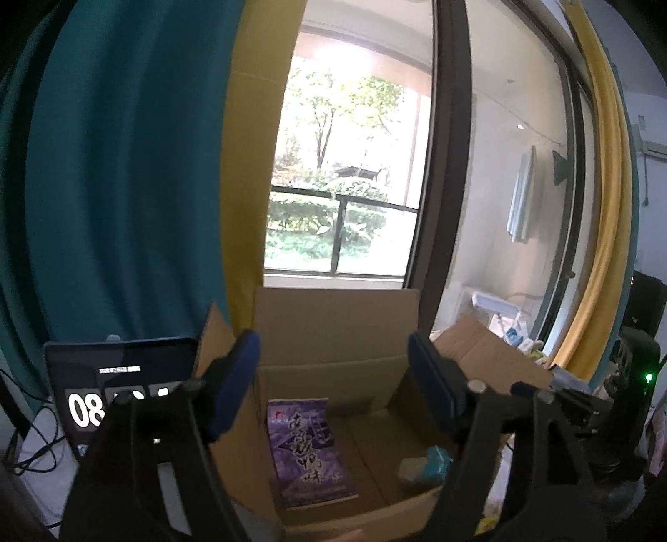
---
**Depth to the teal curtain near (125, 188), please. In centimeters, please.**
approx. 20.4 cm

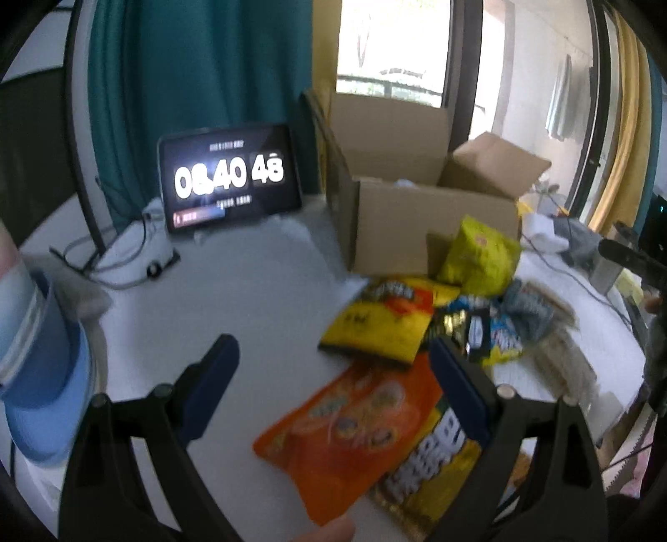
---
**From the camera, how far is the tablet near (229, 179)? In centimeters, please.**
approx. 39.1 cm

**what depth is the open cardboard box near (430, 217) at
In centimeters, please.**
approx. 28.7 cm

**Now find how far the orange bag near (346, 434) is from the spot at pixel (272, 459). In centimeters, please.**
approx. 6.7 cm

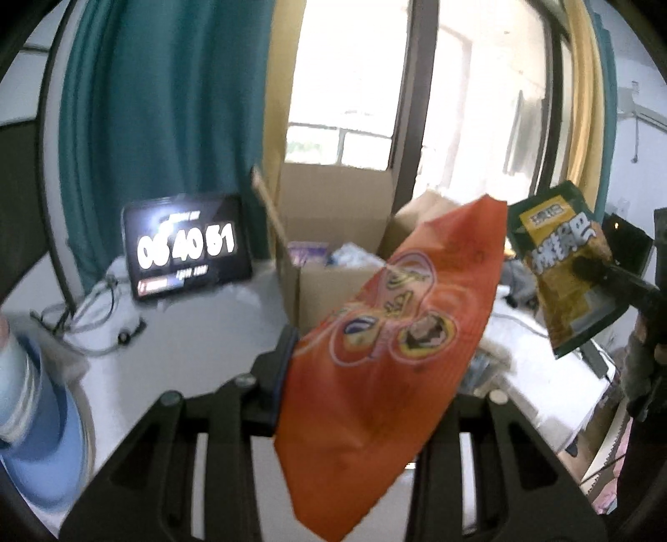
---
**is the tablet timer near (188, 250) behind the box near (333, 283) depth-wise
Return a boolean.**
true

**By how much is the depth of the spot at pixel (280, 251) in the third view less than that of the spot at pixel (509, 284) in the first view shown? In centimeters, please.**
36.9 cm

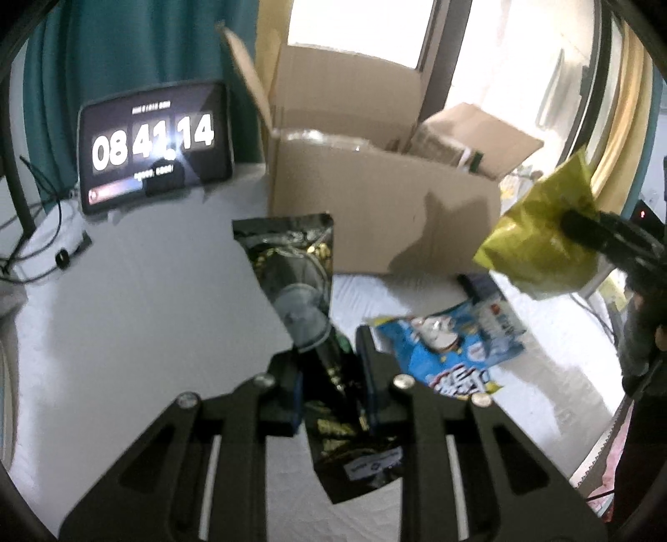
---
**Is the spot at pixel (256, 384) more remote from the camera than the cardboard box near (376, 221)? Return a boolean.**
false

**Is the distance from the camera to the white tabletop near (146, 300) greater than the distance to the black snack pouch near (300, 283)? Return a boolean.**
true

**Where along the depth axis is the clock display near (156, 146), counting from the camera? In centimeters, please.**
approx. 27.1 cm

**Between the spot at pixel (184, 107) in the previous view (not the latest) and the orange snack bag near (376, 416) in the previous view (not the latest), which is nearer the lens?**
the orange snack bag near (376, 416) in the previous view (not the latest)

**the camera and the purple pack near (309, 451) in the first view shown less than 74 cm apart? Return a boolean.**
true

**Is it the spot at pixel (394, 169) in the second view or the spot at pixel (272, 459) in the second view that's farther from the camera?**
the spot at pixel (394, 169) in the second view

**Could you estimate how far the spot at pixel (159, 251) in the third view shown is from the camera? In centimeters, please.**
approx. 37.9 cm

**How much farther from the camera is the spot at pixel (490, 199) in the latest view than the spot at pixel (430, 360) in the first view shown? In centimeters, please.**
16.3 cm

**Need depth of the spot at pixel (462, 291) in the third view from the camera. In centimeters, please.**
approx. 7.2 cm

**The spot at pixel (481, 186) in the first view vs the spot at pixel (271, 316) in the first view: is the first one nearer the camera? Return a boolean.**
false

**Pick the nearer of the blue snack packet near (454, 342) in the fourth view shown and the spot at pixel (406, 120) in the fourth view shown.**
the blue snack packet near (454, 342) in the fourth view shown

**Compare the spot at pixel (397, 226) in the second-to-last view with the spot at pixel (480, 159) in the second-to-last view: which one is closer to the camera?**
the spot at pixel (397, 226) in the second-to-last view

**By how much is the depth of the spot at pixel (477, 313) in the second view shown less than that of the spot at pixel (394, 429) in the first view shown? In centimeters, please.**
16.8 cm

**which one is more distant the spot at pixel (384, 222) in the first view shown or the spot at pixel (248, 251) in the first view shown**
the spot at pixel (384, 222) in the first view shown

